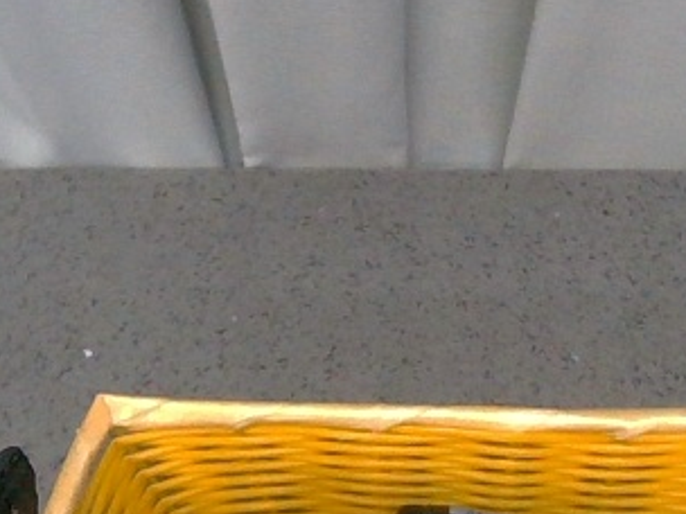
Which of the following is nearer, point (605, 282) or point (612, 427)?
point (612, 427)

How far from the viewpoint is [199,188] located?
1.437ft

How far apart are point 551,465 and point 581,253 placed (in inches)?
5.35

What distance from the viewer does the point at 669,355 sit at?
0.362 meters

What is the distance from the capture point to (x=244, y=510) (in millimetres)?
306

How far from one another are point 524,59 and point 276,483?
0.208 metres

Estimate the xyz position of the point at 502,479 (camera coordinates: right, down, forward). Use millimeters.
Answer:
(52, 72, 290)

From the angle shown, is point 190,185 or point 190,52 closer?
point 190,52

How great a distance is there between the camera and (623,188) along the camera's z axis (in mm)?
422

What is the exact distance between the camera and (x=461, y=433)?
283mm

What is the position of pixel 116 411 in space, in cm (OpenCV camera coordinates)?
(-7.6, 5.2, 29.5)

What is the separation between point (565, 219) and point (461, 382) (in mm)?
99

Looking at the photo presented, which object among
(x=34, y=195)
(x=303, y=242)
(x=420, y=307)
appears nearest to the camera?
(x=420, y=307)

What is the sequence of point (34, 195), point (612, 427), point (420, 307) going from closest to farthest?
point (612, 427) < point (420, 307) < point (34, 195)

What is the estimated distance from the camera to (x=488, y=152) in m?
0.432

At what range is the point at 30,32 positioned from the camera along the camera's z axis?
39.0cm

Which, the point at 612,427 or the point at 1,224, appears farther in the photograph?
the point at 1,224

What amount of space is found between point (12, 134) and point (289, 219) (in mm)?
151

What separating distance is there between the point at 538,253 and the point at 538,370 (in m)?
0.061

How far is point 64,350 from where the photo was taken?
38.2cm

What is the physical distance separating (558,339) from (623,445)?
0.306 ft

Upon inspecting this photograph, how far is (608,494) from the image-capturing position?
0.291 metres

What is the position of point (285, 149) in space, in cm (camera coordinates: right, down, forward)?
(-2.7, -5.0, 43.1)
